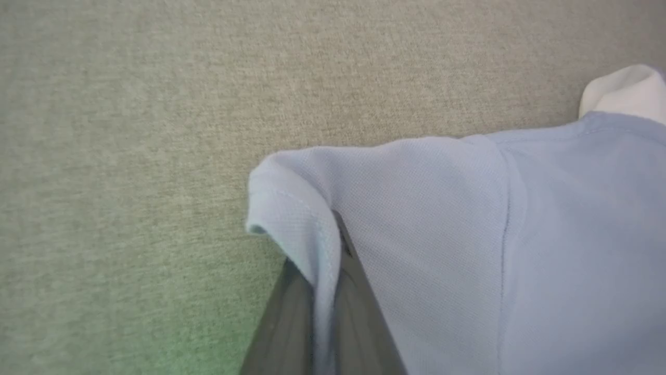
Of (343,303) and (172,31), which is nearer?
(343,303)

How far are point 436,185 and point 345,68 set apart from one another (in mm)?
72

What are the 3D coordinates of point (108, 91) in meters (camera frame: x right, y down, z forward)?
(-0.094, -0.045, 0.103)

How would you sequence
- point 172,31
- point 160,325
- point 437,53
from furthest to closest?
point 437,53 → point 172,31 → point 160,325

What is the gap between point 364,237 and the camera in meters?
0.107

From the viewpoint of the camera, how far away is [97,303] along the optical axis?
0.087m

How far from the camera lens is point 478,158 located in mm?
122

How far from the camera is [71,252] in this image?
88 millimetres

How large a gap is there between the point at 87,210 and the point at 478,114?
182 millimetres

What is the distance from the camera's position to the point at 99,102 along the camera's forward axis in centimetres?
10.1

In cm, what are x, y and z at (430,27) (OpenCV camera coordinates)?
(5.6, -9.9, 14.4)

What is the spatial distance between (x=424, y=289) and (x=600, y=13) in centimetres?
27.5

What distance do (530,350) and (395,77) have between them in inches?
5.58

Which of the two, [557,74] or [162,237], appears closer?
[162,237]

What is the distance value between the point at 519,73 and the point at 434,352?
16.2cm

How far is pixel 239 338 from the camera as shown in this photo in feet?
0.308

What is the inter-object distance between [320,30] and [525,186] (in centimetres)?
12.9

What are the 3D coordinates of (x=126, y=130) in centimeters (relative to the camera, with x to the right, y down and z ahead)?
(-8.4, -2.8, 10.0)

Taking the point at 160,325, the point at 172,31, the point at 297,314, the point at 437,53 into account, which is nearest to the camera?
the point at 297,314

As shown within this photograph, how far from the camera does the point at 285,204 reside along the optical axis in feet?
0.262

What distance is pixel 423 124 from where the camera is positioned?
12.7 centimetres

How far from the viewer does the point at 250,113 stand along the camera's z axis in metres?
0.111

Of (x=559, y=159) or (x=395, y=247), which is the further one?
(x=559, y=159)
